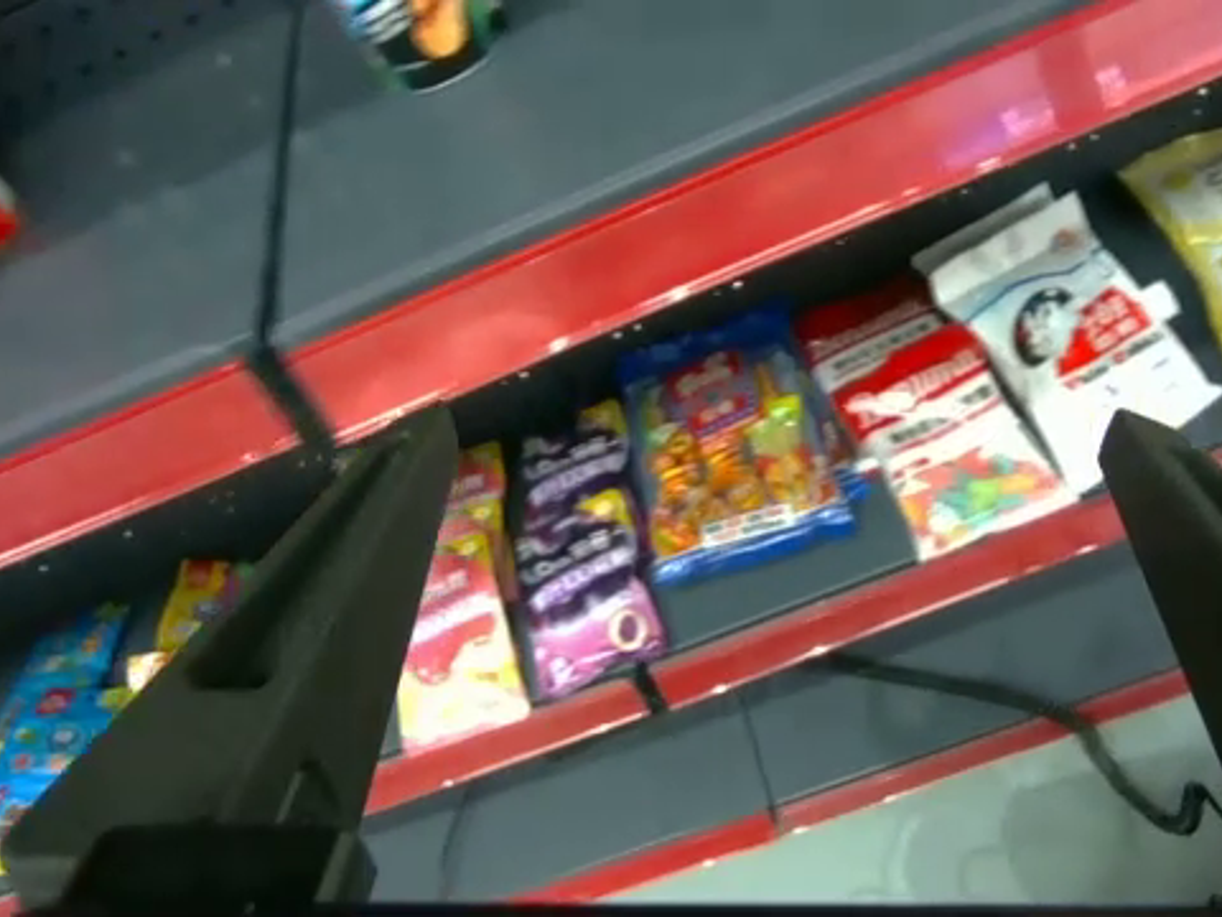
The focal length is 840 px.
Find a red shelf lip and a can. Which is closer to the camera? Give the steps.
Red shelf lip: pixel (1126, 52), depth ~ 28.0 cm
Can: pixel (426, 39), depth ~ 36.0 cm
Depths: 28.0 < 36.0
Closer: red shelf lip
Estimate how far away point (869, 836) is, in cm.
98.0
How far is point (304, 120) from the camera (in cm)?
40.1
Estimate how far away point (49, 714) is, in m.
0.772
